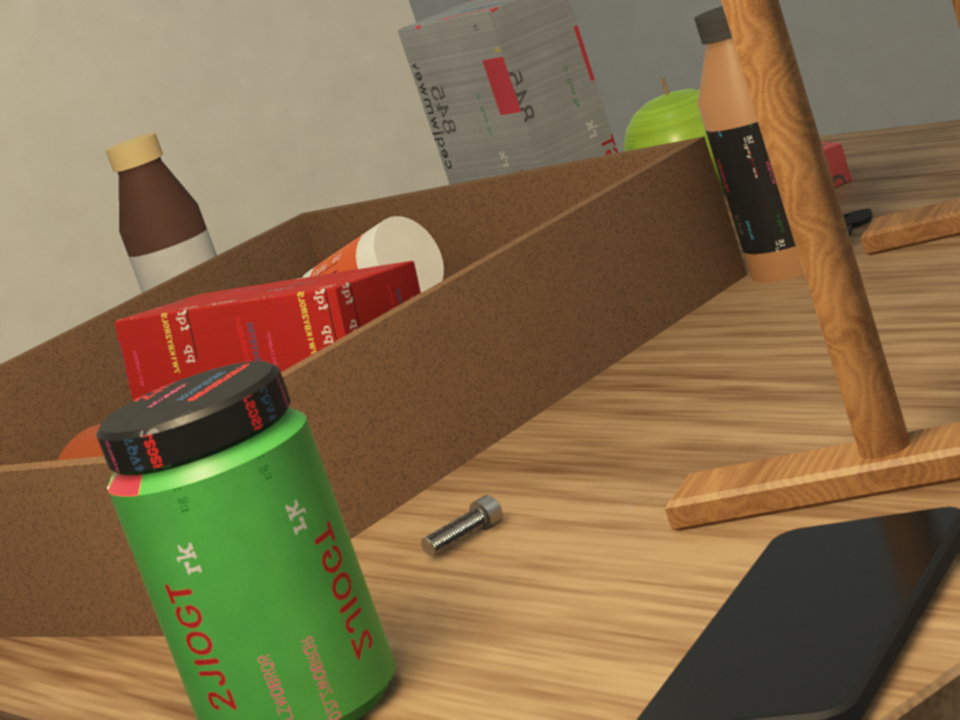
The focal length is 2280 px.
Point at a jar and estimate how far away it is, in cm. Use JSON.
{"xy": [245, 549], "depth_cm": 71.8}
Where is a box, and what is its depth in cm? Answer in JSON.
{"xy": [507, 87], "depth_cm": 131.9}
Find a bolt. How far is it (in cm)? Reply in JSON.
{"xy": [464, 524], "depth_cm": 88.6}
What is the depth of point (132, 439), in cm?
71.5
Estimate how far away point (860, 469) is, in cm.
78.5
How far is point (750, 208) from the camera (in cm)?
112.2
